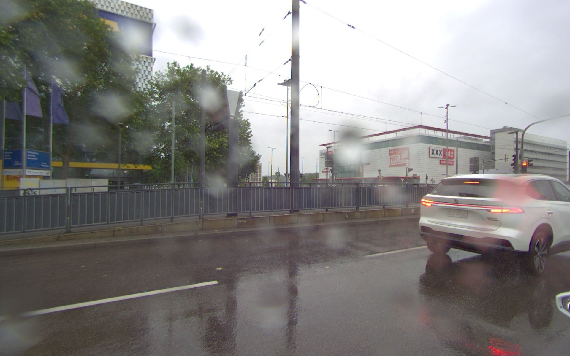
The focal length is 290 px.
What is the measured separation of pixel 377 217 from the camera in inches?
413

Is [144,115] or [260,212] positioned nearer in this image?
[260,212]

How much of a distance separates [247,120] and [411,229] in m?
37.0

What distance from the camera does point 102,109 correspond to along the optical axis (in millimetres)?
29201

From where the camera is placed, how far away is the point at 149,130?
33.3m

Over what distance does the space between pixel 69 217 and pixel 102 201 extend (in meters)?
0.69

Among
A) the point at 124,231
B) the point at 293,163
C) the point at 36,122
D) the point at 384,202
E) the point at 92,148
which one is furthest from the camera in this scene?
the point at 92,148

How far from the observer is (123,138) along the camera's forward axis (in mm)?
29669

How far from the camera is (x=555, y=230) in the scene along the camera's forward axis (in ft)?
16.7

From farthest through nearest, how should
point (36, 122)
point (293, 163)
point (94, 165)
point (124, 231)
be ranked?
point (94, 165) > point (36, 122) > point (293, 163) > point (124, 231)

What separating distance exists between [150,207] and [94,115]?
30481 millimetres

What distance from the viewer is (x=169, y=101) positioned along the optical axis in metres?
7.49

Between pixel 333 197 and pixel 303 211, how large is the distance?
4.62ft

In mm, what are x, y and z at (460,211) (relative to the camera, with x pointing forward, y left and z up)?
(4746, -2810, -494)

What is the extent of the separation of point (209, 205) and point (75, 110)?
3247 cm

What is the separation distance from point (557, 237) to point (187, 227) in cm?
772

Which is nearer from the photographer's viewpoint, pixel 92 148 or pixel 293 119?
pixel 293 119

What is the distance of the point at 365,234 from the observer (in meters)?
10.8

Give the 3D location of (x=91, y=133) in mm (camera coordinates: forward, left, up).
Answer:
(30427, 20366, 4617)

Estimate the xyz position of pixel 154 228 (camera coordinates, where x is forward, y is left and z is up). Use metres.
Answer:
(7.07, 3.22, -1.14)

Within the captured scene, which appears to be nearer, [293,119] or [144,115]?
[293,119]

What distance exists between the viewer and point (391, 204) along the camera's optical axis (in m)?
11.9

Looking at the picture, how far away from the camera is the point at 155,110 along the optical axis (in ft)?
122
